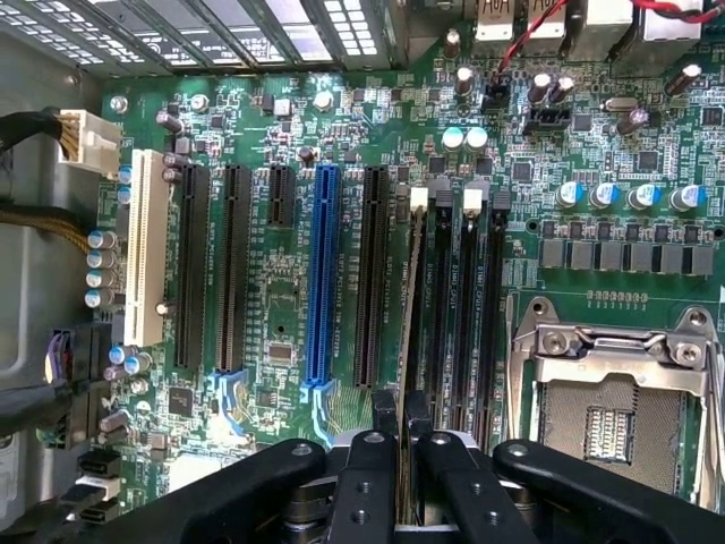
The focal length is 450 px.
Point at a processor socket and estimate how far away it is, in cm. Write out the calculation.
Position in the image: (612, 419)
Opposite edges: (509, 392), (717, 404)
Apparent size = √((717 - 509)² + (404 - 392)²) = 208 px
Actual size ≈ 7.4 cm
Depth = focal length × actual size / apparent size = 450 × 7.4 / 208 = 16.0 cm
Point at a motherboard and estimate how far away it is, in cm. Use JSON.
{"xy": [284, 307], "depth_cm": 19.6}
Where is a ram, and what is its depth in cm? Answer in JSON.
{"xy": [409, 295], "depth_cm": 17.6}
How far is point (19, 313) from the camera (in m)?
0.186
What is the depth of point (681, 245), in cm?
16.3
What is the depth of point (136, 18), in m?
0.160
